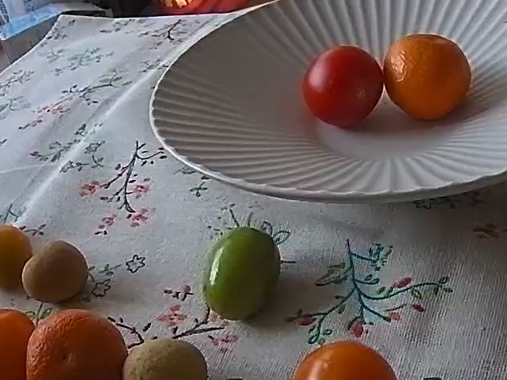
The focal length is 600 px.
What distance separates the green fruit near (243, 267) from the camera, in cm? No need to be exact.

Estimated at 20 cm.

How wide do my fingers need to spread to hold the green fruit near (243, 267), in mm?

Maybe 25 mm.

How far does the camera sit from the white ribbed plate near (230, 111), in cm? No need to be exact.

27 cm, roughly.

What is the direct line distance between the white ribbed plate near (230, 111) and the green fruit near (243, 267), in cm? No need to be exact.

~10 cm

